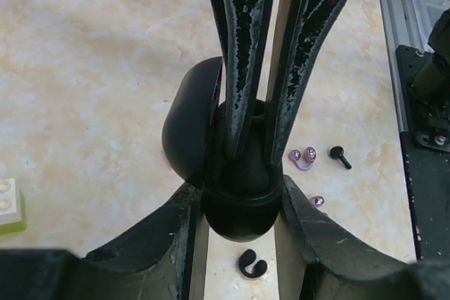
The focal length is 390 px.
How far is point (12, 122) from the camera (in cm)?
39.1
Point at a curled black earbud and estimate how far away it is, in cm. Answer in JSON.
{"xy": [248, 257], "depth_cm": 35.9}
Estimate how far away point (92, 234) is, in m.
0.35
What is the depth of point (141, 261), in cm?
6.8
